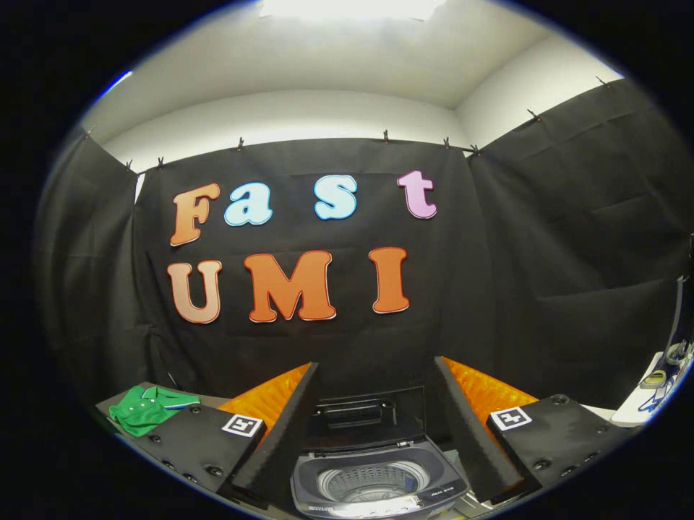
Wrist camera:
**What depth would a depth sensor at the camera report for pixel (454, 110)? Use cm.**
About 173.4 cm

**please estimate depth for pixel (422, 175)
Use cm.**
About 117.7 cm

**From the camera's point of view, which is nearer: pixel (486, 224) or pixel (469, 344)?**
Pixel (469, 344)

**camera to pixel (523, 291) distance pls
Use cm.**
About 87.9 cm

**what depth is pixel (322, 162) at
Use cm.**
About 115.4 cm

